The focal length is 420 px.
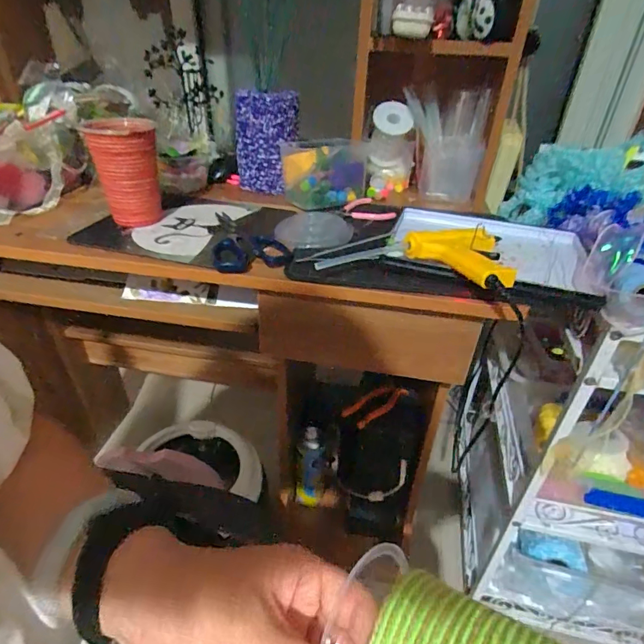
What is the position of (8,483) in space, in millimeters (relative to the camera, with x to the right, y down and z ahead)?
(-193, 99, 258)

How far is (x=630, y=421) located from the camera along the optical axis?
25.08 inches

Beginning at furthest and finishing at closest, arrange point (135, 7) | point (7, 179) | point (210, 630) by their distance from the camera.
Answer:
point (135, 7)
point (7, 179)
point (210, 630)

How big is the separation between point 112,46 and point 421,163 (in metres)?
0.58

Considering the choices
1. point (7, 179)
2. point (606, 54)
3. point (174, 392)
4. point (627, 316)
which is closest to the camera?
point (627, 316)

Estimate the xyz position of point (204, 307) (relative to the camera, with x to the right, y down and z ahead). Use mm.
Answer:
(-166, -21, 597)

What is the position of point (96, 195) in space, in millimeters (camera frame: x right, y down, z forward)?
(-354, -198, 659)

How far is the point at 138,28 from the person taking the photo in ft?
2.36

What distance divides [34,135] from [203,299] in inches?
13.19

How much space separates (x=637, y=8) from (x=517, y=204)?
610 millimetres

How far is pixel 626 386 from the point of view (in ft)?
1.52

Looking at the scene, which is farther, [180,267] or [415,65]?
[415,65]

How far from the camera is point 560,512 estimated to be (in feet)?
2.06

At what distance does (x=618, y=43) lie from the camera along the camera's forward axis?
958 millimetres

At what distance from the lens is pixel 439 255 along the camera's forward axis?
1.538ft

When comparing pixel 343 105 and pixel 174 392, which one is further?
pixel 174 392

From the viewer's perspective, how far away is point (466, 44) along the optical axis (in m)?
0.58

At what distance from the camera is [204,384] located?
4.360 ft

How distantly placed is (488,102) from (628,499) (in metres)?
0.64

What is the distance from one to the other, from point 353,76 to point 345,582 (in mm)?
699

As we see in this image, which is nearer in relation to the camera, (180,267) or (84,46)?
(180,267)

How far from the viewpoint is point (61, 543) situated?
0.772 ft

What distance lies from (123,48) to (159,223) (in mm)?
407
